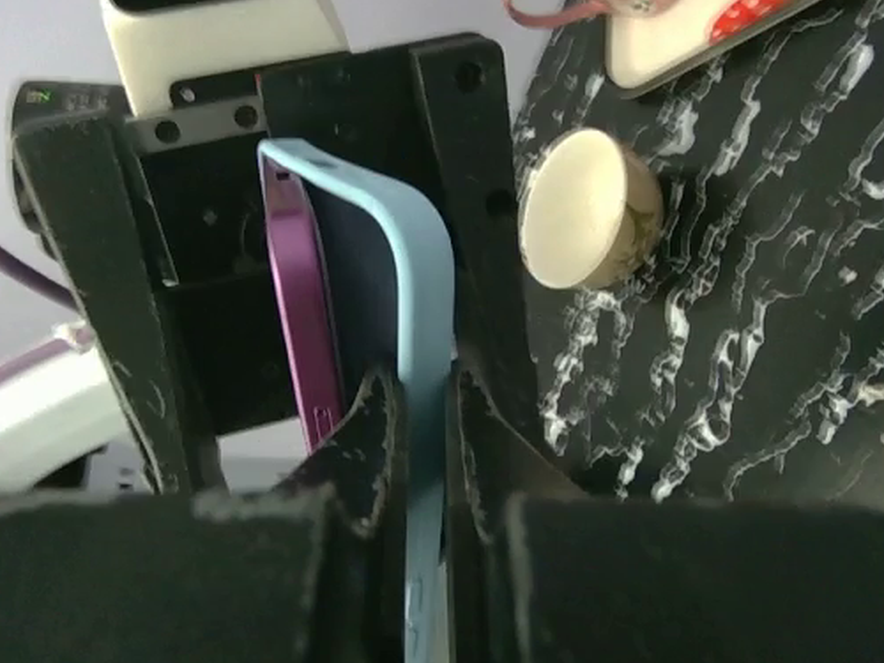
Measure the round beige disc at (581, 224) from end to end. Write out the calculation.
Actual span ≈ 11.6 cm
Endpoints: (539, 282), (635, 154)
Apparent span = √((635 − 539)² + (282 − 154)²) = 160 px
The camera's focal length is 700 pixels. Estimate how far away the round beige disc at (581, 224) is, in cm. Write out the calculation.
Depth = focal length × actual span / apparent span = 700 × 11.6 / 160 = 50.8 cm
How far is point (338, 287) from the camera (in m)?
0.143
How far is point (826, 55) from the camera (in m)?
0.411
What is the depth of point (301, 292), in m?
0.131
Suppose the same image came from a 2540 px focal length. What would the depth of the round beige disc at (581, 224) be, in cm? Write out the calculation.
Depth = focal length × actual span / apparent span = 2540 × 11.6 / 160 = 184.2 cm
